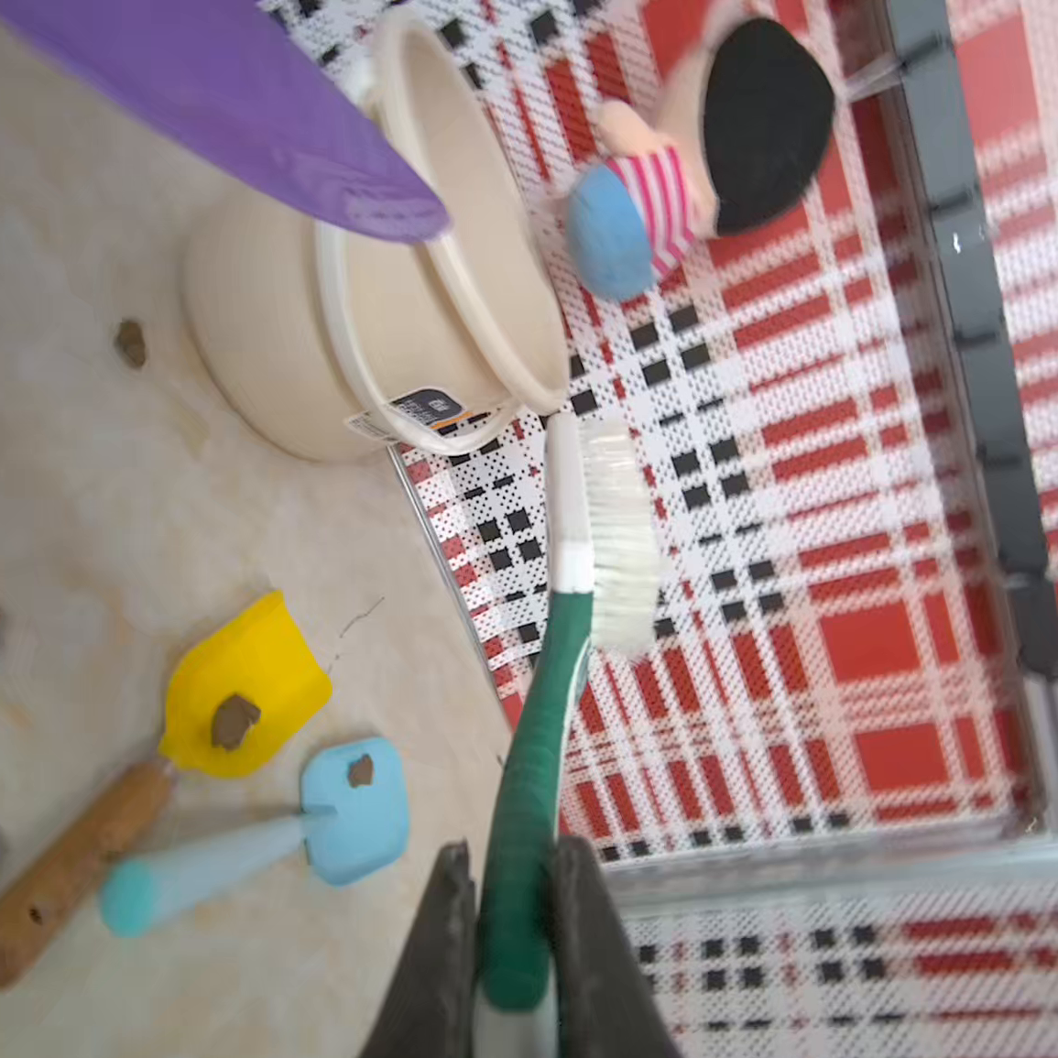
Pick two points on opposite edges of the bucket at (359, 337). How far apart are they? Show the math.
Real span ≈ 24.4 cm
Edge pixels: (194, 333), (517, 194)
Span in the image = √((517 − 194)² + (333 − 194)²) = 352 px
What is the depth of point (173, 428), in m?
0.342
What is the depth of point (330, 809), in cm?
36.3
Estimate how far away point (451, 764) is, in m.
0.503
